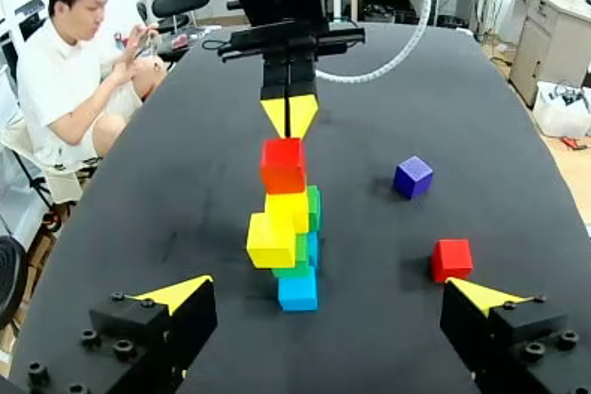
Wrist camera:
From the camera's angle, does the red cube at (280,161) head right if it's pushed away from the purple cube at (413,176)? No.
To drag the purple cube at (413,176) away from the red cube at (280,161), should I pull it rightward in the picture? Yes.
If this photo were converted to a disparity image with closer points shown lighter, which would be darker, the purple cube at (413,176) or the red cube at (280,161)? The purple cube.
